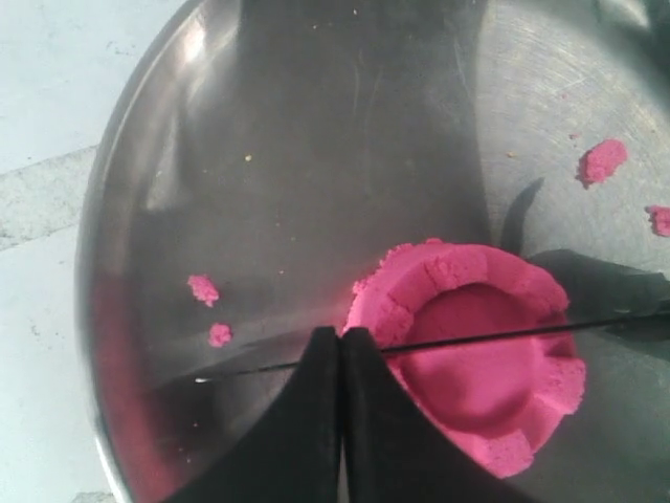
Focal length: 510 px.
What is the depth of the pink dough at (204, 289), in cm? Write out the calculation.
Real span ≈ 1.1 cm
Endpoints: (190, 275), (215, 301)
Span in the image = √((215 - 190)² + (301 - 275)²) = 36 px
Distance = focal length × real span / span in the image = 510 × 1.1 / 36 = 15.6 cm
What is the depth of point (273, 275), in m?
0.16
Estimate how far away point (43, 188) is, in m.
0.15
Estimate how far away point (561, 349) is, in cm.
14.9
